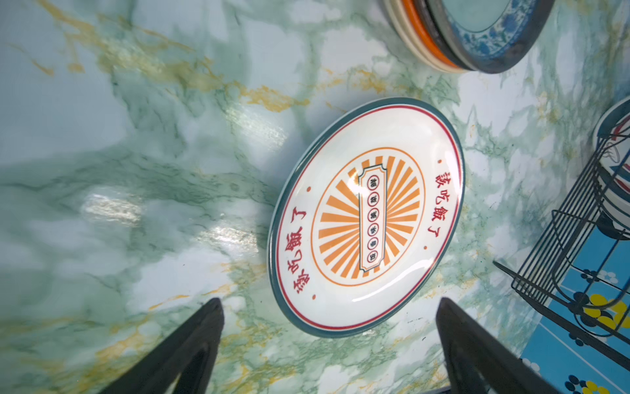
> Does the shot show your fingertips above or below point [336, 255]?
Below.
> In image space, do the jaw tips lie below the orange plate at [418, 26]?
Yes.
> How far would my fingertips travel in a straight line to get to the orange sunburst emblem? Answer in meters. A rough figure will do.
Around 0.09 m.
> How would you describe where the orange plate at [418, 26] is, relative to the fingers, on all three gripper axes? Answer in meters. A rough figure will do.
0.05 m to the right, 0.10 m up and 0.07 m forward.
